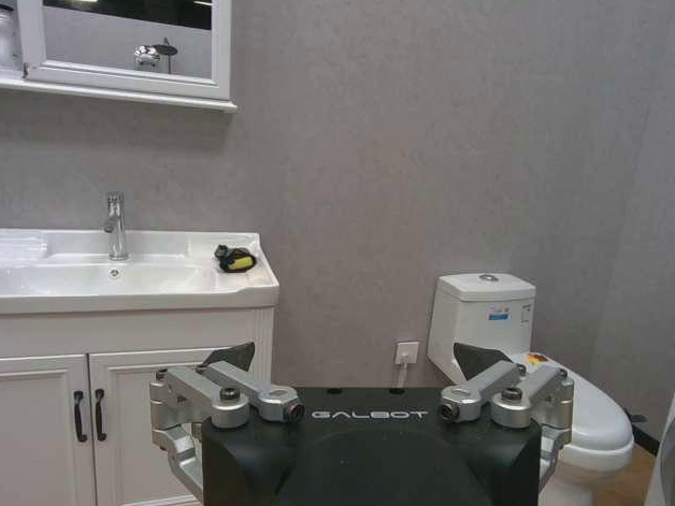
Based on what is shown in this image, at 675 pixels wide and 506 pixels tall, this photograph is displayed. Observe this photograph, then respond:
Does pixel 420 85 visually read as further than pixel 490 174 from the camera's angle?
No

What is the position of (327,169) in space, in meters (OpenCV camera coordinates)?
(-0.034, -0.277, 1.388)

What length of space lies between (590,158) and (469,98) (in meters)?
0.619

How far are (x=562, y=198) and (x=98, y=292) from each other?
166.5 cm

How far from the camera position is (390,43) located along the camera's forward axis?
135.5 cm

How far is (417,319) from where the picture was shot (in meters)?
1.625

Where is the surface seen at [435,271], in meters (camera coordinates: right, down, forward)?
(0.374, 0.070, 1.600)

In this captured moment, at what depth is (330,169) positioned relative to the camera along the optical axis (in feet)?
4.567

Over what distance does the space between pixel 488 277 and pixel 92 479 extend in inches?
53.32

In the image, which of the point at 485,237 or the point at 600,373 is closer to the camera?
the point at 485,237

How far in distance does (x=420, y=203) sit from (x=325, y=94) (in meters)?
0.507

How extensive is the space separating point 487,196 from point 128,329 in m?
1.293

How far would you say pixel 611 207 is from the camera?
177.8 cm

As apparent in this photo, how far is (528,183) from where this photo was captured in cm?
163.1

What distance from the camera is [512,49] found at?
1.484 metres

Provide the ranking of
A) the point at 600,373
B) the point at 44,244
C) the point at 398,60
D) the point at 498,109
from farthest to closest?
the point at 600,373, the point at 498,109, the point at 398,60, the point at 44,244

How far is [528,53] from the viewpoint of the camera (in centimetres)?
150.6

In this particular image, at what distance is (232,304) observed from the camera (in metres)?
0.917

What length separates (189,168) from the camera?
1.263m

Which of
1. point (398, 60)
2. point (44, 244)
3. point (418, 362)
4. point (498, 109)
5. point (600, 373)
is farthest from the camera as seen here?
point (600, 373)

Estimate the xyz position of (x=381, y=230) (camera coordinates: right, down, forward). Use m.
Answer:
(0.155, -0.080, 1.496)

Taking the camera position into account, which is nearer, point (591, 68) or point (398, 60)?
point (398, 60)

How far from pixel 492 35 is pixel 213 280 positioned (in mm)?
1249
